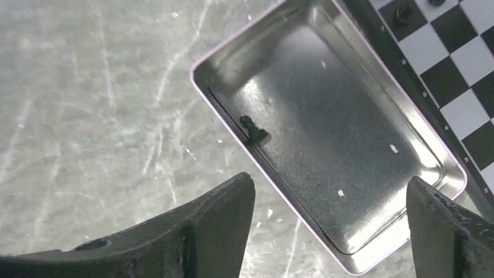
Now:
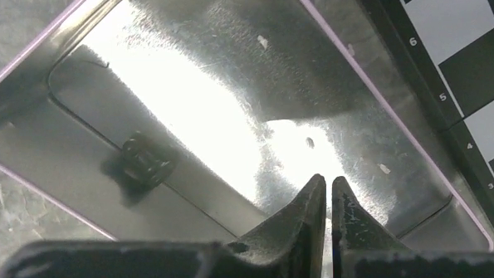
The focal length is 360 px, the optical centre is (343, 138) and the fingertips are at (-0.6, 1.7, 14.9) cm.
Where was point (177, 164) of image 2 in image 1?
[264, 137]
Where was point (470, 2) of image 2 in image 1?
[432, 42]
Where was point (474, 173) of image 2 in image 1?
[452, 148]
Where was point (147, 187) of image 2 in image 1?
[246, 146]
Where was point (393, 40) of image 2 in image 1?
[391, 62]
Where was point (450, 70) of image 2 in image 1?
[427, 78]
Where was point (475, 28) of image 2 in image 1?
[437, 56]
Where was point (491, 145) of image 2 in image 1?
[460, 128]
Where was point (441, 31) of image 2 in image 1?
[418, 57]
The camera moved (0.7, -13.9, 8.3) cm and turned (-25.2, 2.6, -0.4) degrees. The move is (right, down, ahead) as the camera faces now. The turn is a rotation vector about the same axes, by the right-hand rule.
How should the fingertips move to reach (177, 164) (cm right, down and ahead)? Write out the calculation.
In image 1: (264, 137)
Lens distortion: small
Corrected for the turn = (264, 137) rotated by (25.2, -2.6, 0.4) degrees = (238, -34)
Disparity in y = -34 - 164 = -198 px
Pixels from centre = -34 - 138 = -172 px
Depth = (focal length * move down - pixels from centre * move ahead) / disparity = (360 * (-13.9) - (-172) * 8.3) / (-198) = (-5004 - (-1427.6)) / (-198) = -3576.4 / (-198) = 18.1 cm
Right of the camera = (x - centre x) * depth / focal length = (177 - 343) * 18.1 / 360 = -8.3 cm
Down from the camera = (y - centre y) * depth / focal length = (164 - 138) * 18.1 / 360 = 1.3 cm
Offset = (right, down, depth) - fingertips = (-8.3, 1.3, 18.1) - (-0.6, 1.7, 14.9) = (-7.7, -0.4, 3.2) cm
Would closing now pinch that exact spot? no
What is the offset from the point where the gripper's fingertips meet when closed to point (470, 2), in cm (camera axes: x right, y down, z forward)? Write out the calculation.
In image 1: (432, 42)
Lens distortion: small
Corrected for the turn = (432, 42) rotated by (25.2, -2.6, 0.4) degrees = (437, -162)
Disparity in y = -162 - 2 = -164 px
Pixels from centre = -162 - 138 = -300 px
Depth = (focal length * move down - pixels from centre * move ahead) / disparity = (360 * (-13.9) - (-300) * 8.3) / (-164) = (-5004 - (-2490)) / (-164) = -2514 / (-164) = 15.3 cm
Right of the camera = (x - centre x) * depth / focal length = (470 - 343) * 15.3 / 360 = 5.4 cm
Down from the camera = (y - centre y) * depth / focal length = (2 - 138) * 15.3 / 360 = -5.8 cm
Offset = (right, down, depth) - fingertips = (5.4, -5.8, 15.3) - (-0.6, 1.7, 14.9) = (6.0, -7.5, 0.4) cm
Would closing now pinch that exact spot? no
